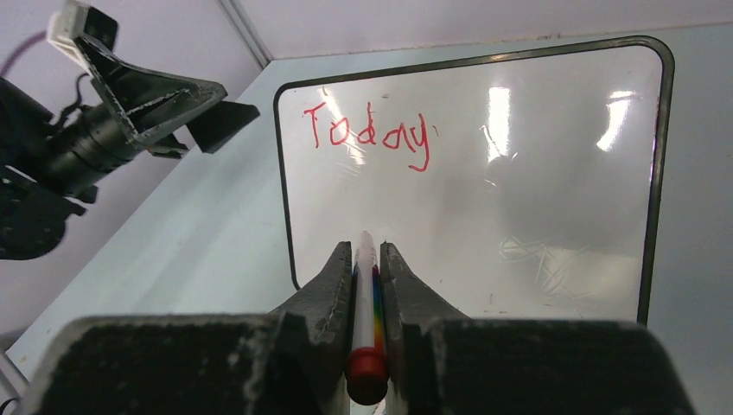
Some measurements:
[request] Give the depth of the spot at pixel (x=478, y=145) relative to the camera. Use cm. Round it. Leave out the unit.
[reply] 27
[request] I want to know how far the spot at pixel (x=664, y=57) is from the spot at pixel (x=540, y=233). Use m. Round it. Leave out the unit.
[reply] 0.13
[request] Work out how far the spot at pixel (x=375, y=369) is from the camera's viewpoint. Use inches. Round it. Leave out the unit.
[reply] 3
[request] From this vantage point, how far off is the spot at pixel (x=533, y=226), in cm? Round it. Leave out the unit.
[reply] 26
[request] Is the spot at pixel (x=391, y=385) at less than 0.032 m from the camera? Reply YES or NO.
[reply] NO
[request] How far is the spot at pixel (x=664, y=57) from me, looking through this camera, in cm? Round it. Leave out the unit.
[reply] 21
